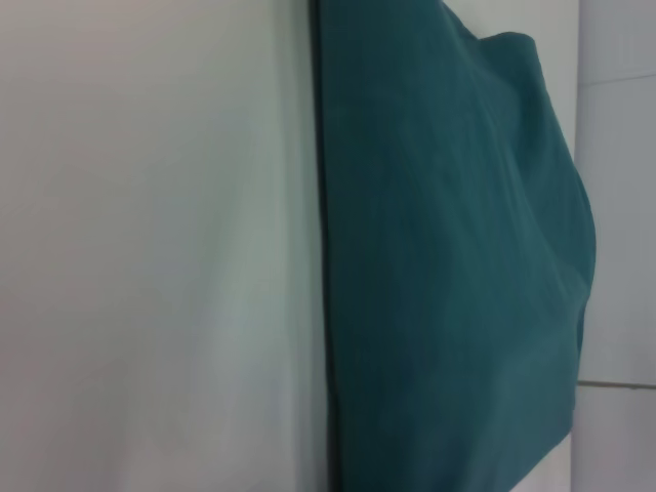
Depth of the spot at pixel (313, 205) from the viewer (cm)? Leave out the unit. 19.5
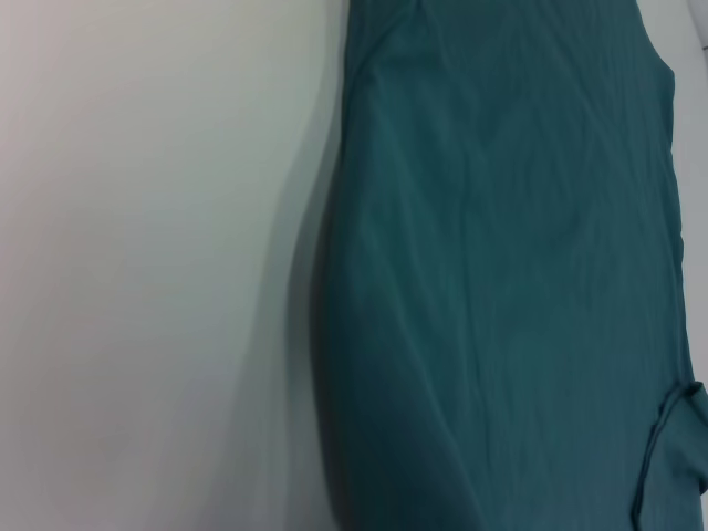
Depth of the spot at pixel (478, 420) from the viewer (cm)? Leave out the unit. 27.1
